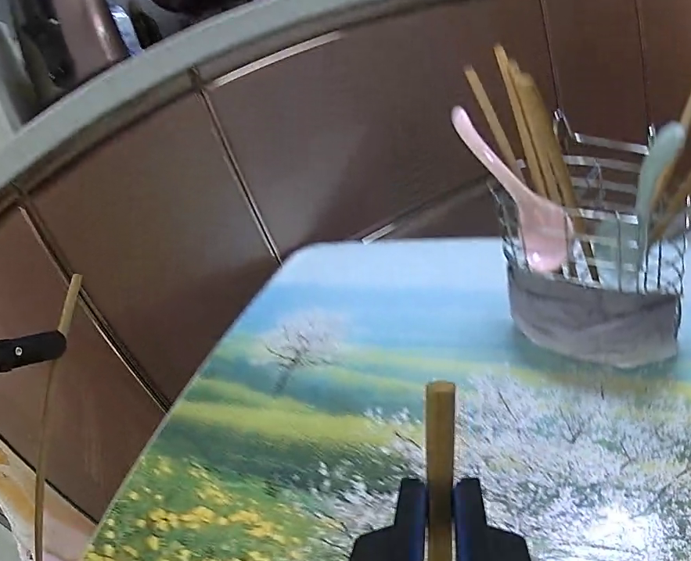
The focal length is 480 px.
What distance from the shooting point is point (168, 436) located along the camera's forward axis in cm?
46.7

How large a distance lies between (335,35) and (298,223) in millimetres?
272

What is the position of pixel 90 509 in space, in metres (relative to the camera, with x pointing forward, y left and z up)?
(0.676, 0.461, -0.358)

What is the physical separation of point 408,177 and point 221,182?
281 millimetres

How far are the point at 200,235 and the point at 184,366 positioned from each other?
0.196 metres

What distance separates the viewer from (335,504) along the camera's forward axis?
332 millimetres

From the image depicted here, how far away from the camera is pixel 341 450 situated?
37.3 cm

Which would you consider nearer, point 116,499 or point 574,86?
point 116,499

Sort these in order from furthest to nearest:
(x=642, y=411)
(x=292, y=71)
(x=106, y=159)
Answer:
1. (x=292, y=71)
2. (x=106, y=159)
3. (x=642, y=411)

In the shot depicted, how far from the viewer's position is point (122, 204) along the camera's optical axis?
0.570 meters

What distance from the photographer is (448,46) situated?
664mm

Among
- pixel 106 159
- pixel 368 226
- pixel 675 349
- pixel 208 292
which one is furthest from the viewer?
pixel 368 226

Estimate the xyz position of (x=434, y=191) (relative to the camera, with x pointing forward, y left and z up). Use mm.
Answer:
(754, -138, 146)

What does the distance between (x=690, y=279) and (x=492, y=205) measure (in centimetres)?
45.1

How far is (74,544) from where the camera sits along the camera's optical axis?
26.58 inches

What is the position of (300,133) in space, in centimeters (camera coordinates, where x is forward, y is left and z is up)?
(63.6, 6.7, 20.1)

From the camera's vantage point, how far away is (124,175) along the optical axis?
559 millimetres

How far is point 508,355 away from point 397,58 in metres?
0.469

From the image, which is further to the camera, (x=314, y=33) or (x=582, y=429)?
(x=314, y=33)

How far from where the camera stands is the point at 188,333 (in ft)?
2.205

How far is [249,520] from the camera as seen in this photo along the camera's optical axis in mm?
347

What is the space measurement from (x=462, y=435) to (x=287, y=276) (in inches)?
14.47

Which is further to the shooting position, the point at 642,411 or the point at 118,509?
the point at 118,509
